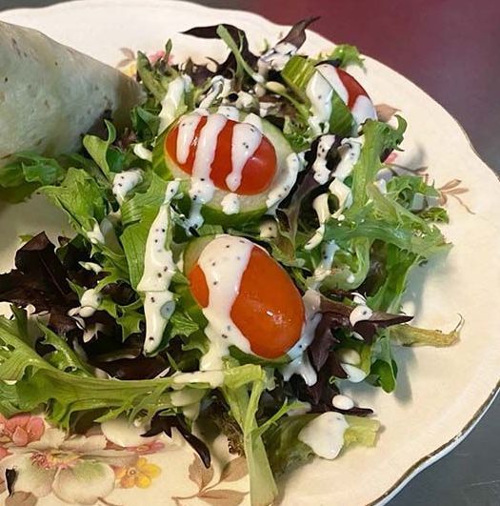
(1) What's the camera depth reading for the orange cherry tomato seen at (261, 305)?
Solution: 13.5 inches
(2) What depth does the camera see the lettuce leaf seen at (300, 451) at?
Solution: 13.9 inches
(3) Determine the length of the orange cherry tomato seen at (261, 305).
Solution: 1.3 inches
